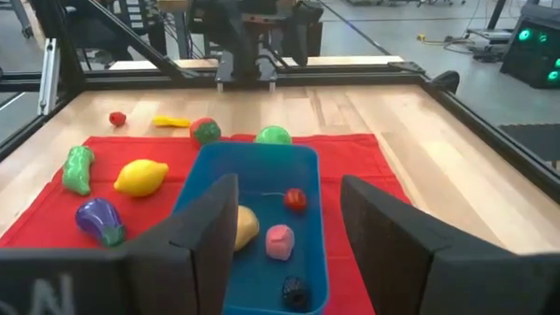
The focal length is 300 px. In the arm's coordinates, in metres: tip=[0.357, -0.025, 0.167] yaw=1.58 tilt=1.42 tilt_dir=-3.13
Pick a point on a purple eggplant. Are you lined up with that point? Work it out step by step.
Purple eggplant: at (97, 216)
Where the gripper would land if it went straight down: below the picture
Error right in the picture ≈ -0.176 m
Error up in the picture ≈ 0.142 m
Picture right, in the arm's axes = (cos(yaw), sin(yaw)) = (cos(1.58), sin(1.58)) = (-0.009, 1.000)
Picture up, in the arm's axes = (-sin(yaw), cos(yaw)) = (-1.000, -0.009)
Move = error right × picture right + error up × picture up = -0.176 × (-0.009, 1.000) + 0.142 × (-1.000, -0.009) = (-0.140, -0.177) m
New position = tip + move = (0.357, -0.025) + (-0.140, -0.177) = (0.217, -0.202) m
Distance to move = √((-0.140)² + (-0.177)²) = 0.226 m
Lined up (within 0.02 m)? 0.226 ≥ 0.02, so no
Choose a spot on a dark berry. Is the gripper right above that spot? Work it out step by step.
Dark berry: at (294, 290)
Where the gripper would land if it went straight down: below the picture
Error right in the picture ≈ 0.016 m
Error up in the picture ≈ 0.069 m
Picture right, in the arm's axes = (cos(yaw), sin(yaw)) = (cos(1.58), sin(1.58)) = (-0.009, 1.000)
Picture up, in the arm's axes = (-sin(yaw), cos(yaw)) = (-1.000, -0.009)
Move = error right × picture right + error up × picture up = 0.016 × (-0.009, 1.000) + 0.069 × (-1.000, -0.009) = (-0.069, 0.015) m
New position = tip + move = (0.357, -0.025) + (-0.069, 0.015) = (0.288, -0.010) m
Distance to move = √((-0.069)² + 0.015²) = 0.071 m
Lined up (within 0.02 m)? 0.071 ≥ 0.02, so no
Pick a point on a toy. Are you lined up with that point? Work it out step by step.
Toy: at (80, 156)
Where the gripper would land if it went straight down: below the picture
Error right in the picture ≈ -0.245 m
Error up in the picture ≈ 0.245 m
Picture right, in the arm's axes = (cos(yaw), sin(yaw)) = (cos(1.58), sin(1.58)) = (-0.009, 1.000)
Picture up, in the arm's axes = (-sin(yaw), cos(yaw)) = (-1.000, -0.009)
Move = error right × picture right + error up × picture up = -0.245 × (-0.009, 1.000) + 0.245 × (-1.000, -0.009) = (-0.243, -0.247) m
New position = tip + move = (0.357, -0.025) + (-0.243, -0.247) = (0.114, -0.272) m
Distance to move = √((-0.243)² + (-0.247)²) = 0.346 m
Lined up (within 0.02 m)? 0.346 ≥ 0.02, so no
